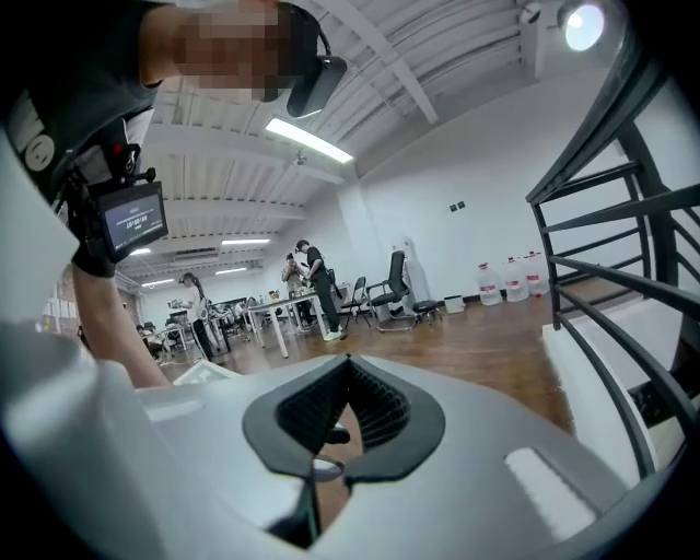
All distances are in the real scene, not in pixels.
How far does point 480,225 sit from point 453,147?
1.068 metres

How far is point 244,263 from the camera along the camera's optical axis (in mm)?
4009

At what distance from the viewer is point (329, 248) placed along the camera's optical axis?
10.441ft

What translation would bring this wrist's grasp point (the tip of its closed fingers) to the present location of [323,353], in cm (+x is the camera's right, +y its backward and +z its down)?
(-30.4, -158.5, 79.6)

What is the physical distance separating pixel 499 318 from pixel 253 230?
4682 millimetres

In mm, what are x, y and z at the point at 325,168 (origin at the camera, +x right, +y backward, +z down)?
(-388, -2172, -1585)

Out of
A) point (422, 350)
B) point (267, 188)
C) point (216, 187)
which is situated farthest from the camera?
point (267, 188)

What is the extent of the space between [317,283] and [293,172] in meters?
1.811

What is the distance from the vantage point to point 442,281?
207.2 cm

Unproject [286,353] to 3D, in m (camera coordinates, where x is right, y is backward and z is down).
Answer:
(-0.788, -1.801, 0.934)

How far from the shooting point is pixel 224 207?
7.220 feet

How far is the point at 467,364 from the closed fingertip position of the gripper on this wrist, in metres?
1.146

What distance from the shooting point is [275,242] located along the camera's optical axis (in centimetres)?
415.3

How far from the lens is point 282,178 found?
7.121 ft

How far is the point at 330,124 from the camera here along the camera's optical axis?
5.262 feet

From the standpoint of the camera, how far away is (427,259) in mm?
2149

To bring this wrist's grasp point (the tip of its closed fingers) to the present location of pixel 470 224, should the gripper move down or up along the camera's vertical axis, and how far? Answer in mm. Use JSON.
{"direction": "up", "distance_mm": 681}

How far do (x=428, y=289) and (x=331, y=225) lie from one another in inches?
79.62

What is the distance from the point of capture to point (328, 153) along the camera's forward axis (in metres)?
1.550

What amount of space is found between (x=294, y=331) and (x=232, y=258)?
265.2cm

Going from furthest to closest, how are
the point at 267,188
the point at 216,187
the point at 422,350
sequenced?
the point at 267,188 → the point at 216,187 → the point at 422,350

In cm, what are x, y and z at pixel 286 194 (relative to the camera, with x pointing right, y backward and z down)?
(-122.6, -278.0, -153.5)

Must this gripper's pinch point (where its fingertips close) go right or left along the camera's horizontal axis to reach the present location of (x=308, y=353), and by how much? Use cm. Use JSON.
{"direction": "left", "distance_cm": 48.4}

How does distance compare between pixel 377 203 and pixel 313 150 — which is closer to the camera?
pixel 313 150

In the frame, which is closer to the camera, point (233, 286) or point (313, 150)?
point (313, 150)

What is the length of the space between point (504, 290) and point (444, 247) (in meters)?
0.931

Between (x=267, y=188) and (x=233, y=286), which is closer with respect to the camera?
(x=267, y=188)
